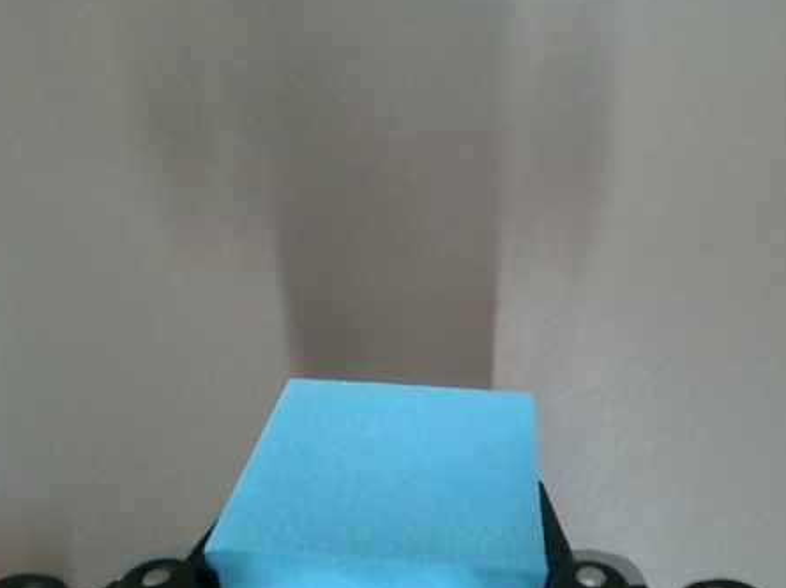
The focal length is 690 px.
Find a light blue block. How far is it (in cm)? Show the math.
Location: (378, 541)
Endpoints: (211, 537), (543, 537)
Span in pixels = 543 - 211 = 332 px
Actual span ≈ 5.7 cm
Depth = focal length · actual span / span in pixels = 690 · 5.7 / 332 = 11.8 cm
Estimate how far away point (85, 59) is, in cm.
21.5
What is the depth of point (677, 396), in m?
0.224
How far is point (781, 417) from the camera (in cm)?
22.3
